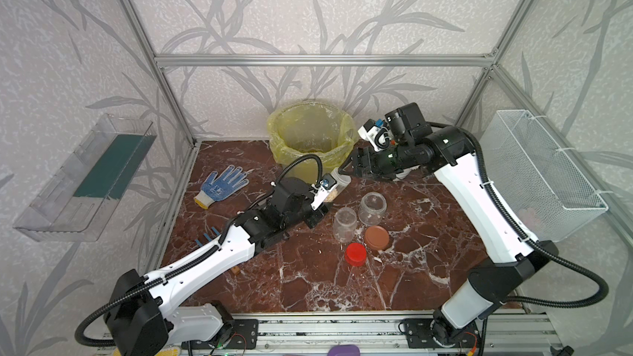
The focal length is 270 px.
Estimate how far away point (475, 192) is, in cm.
45.3
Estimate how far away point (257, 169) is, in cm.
113.0
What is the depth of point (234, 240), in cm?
51.2
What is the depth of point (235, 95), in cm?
109.7
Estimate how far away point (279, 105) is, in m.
1.133
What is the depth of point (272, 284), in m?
0.842
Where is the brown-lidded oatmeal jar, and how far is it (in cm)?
(371, 210), 88.8 cm
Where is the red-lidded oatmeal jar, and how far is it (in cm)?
(344, 222), 84.3 cm
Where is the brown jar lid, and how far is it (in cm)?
(376, 238), 92.1 cm
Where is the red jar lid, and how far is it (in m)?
(355, 253), 0.886 m
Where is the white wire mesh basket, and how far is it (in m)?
(551, 189), 0.624 m
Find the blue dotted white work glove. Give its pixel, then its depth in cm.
(215, 189), 105.9 cm
